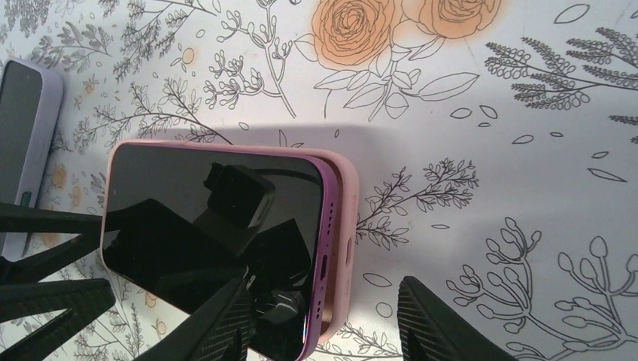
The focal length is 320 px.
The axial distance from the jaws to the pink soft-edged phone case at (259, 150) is forty-nine millimetres.
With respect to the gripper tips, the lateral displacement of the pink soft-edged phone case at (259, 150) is twenty-seven millimetres to the left.
